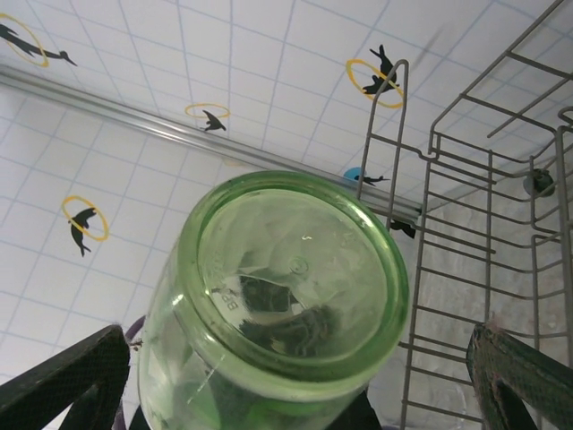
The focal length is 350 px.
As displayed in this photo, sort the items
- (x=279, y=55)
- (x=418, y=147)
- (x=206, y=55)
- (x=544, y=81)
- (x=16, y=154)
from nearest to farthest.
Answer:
1. (x=544, y=81)
2. (x=279, y=55)
3. (x=206, y=55)
4. (x=418, y=147)
5. (x=16, y=154)

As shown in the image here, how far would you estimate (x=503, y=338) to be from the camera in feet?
0.262

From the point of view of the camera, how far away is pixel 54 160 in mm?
711

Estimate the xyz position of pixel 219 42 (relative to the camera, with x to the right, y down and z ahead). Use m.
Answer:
(-0.097, -0.238, 0.479)

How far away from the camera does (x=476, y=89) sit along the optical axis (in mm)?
430

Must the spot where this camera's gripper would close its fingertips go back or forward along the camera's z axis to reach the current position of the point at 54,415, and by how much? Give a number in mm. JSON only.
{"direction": "back", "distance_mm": 27}

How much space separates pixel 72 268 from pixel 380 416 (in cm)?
65.5

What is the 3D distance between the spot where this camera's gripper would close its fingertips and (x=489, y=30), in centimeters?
39.5

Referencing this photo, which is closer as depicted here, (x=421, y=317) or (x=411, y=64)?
(x=411, y=64)

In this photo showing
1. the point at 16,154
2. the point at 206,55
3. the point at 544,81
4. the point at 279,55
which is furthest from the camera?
the point at 16,154

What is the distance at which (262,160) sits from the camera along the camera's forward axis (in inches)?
30.05

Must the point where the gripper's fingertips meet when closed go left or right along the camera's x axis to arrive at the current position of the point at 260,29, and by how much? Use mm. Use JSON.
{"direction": "left", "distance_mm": 38}

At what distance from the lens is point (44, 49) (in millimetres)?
613

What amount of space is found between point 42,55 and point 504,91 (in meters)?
0.755

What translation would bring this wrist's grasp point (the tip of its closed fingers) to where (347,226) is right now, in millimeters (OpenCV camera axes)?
(14, -32, 5)

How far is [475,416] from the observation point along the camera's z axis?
0.433 metres

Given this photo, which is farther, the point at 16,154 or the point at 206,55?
the point at 16,154

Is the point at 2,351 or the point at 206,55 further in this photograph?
the point at 2,351

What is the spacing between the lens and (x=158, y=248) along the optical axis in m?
0.712

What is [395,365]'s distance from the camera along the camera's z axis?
662mm

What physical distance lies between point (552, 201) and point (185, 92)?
1.909 ft

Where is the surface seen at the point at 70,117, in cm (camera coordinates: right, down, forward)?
(-46.5, -20.7, 73.5)

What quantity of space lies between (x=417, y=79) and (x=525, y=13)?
133mm

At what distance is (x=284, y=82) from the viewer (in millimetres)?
527

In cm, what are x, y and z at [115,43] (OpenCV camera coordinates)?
(-27.2, -26.9, 54.2)

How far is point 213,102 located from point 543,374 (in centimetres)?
63.9

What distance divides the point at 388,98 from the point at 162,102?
0.433 meters
